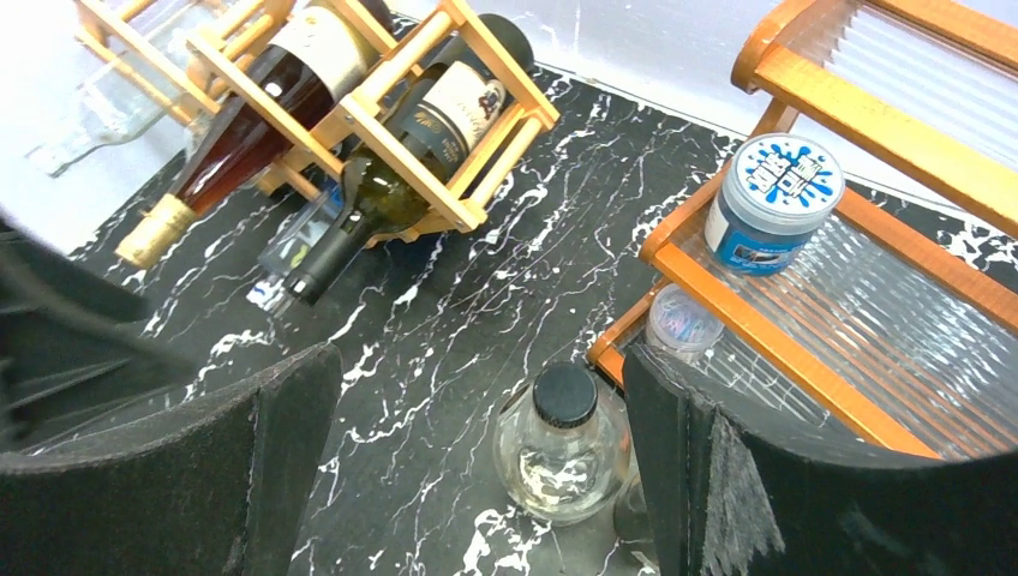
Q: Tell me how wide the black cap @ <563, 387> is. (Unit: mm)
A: 27 millimetres wide.
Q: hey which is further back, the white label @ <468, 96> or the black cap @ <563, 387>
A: The white label, I'd say.
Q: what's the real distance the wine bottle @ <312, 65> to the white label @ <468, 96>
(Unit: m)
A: The distance is about 0.151 metres.
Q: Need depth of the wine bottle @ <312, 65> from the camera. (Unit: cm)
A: It's 45.3 centimetres away.
